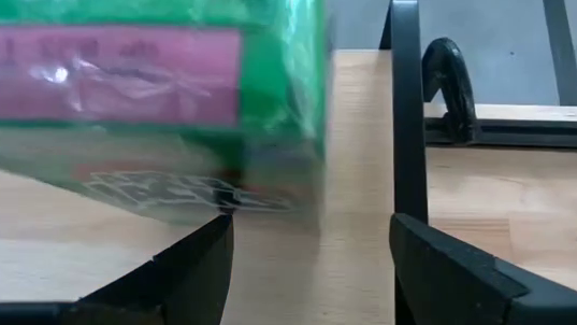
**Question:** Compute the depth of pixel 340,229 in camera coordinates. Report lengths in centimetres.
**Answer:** 15.1 cm

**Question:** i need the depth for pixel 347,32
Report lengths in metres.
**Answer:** 1.385 m

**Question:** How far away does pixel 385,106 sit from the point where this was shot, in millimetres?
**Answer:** 168 mm

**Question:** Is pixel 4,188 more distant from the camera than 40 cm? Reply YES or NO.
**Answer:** NO

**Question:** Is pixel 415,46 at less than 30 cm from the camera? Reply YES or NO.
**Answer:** YES

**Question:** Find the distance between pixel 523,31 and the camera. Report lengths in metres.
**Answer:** 1.323 m

